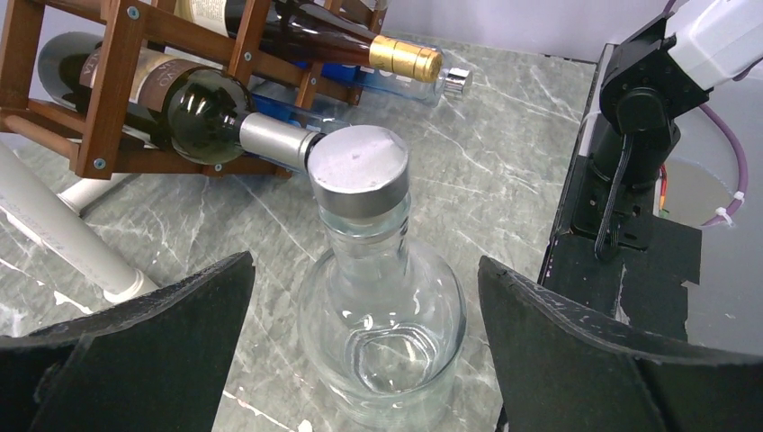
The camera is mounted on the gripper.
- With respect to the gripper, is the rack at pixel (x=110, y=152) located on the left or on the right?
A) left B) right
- A)
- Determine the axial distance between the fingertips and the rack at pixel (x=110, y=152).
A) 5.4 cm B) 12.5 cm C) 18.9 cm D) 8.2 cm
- B)
